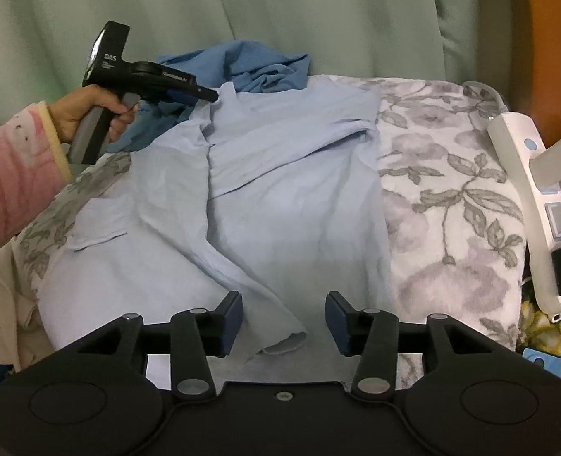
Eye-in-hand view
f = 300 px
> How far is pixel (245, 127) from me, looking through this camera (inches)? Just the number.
15.8
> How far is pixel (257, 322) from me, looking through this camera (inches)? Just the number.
7.2
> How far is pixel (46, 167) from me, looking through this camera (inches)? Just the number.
11.2
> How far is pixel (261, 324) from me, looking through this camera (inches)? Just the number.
7.1
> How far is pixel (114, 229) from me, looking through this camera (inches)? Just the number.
11.5
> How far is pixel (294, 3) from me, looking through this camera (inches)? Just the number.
16.7
